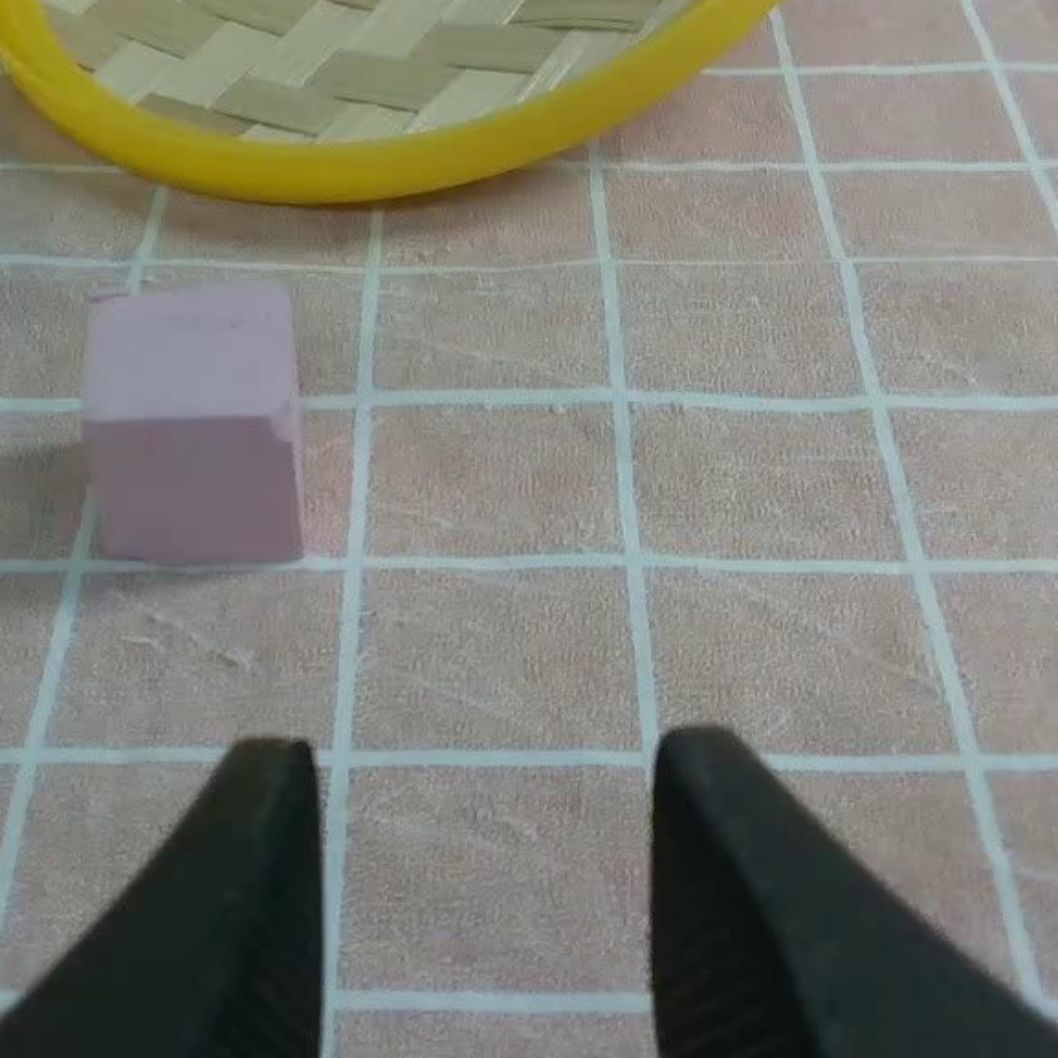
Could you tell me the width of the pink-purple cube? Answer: Around 3.5 cm.
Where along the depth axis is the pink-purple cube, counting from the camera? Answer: Around 26.8 cm.
